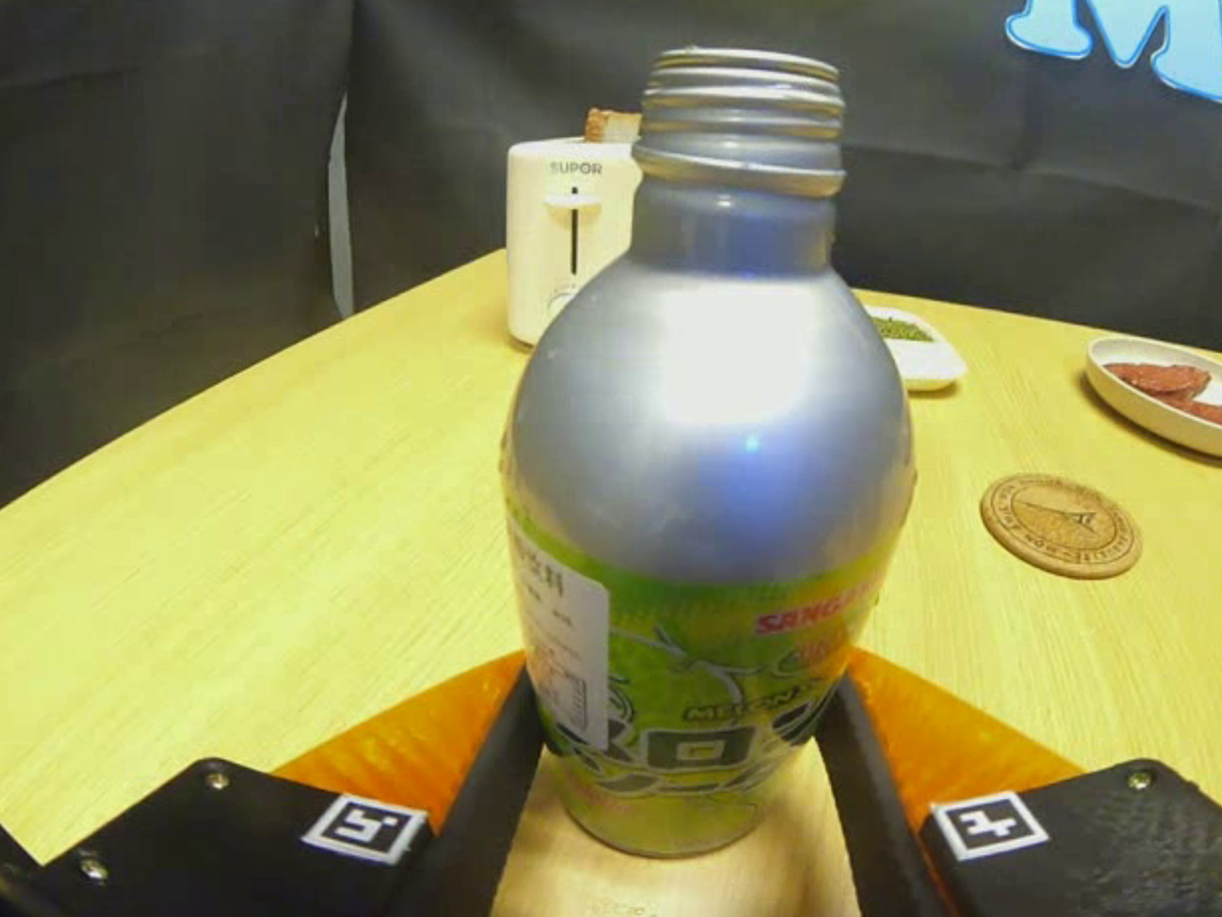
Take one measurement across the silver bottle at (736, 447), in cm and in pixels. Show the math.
True span ≈ 5.7 cm
Endpoints: (504, 469), (911, 432)
Apparent span = √((911 − 504)² + (469 − 432)²) = 409 px
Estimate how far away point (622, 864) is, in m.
0.131
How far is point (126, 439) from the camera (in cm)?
28.9
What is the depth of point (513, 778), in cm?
10.2
